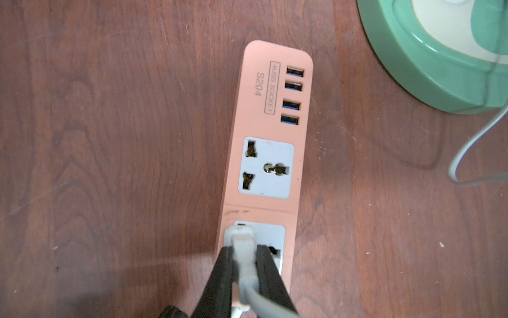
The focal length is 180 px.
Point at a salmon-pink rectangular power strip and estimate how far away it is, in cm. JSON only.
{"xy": [268, 131], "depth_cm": 11.2}
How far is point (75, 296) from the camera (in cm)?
12.4
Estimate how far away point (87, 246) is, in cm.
12.7
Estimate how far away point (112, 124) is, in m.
0.14
